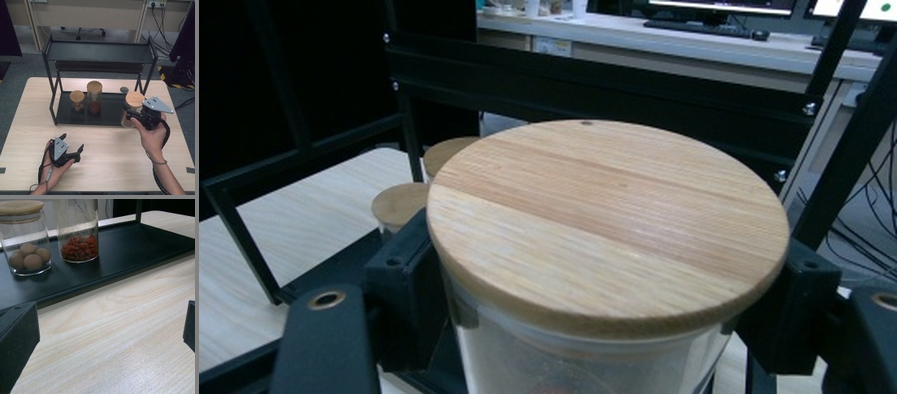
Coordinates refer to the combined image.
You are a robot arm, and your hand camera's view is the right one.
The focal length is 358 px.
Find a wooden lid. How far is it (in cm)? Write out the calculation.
Position in the image: (606, 213)
Edge pixels: (430, 231), (787, 231)
Span in pixels = 787 − 430 = 357 px
True span ≈ 6.4 cm
Depth = focal length × true span ÷ span in pixels = 358 × 6.4 ÷ 357 = 6.4 cm
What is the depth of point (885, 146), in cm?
121.9
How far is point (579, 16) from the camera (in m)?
1.736
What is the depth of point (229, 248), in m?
0.407
